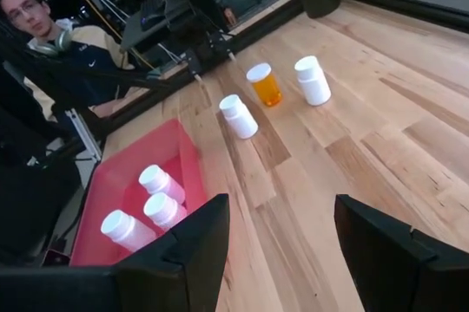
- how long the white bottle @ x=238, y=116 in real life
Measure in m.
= 0.078
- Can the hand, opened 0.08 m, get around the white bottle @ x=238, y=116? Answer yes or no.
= yes
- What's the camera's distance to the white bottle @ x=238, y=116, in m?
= 0.458
